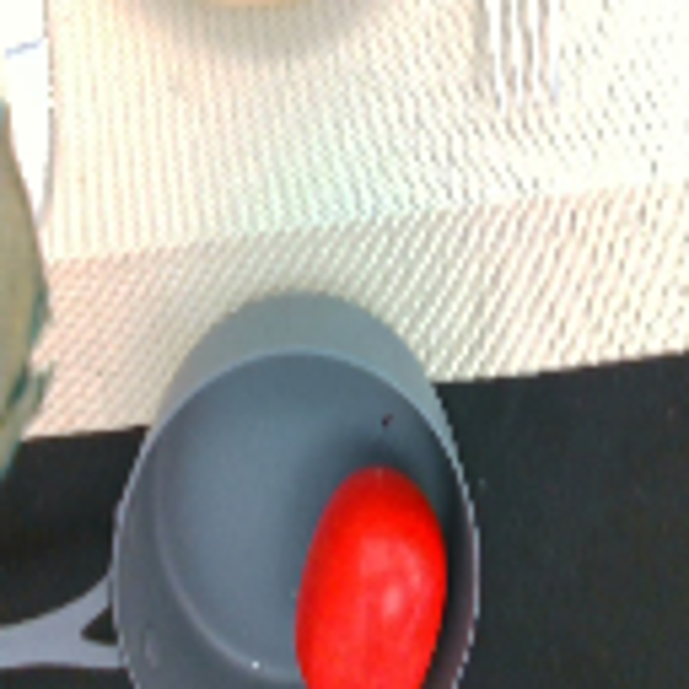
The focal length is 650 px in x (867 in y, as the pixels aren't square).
Question: Check whether the camera can see a pan.
Answer: yes

Question: Find the tomato. Give the pixel, then the depth in centimeters.
Answer: 374,578, 20.8 centimeters

Question: Say how far the surface at 266,417 is from the surface at 298,45. Reply in plain English.
Answer: They're about 9.1 centimeters apart.

Question: Let me know the depth of the surface at 104,153. Reply in plain English.
Answer: Close to 20.9 centimeters.

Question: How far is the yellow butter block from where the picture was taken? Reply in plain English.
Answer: The camera can't see the yellow butter block from here.

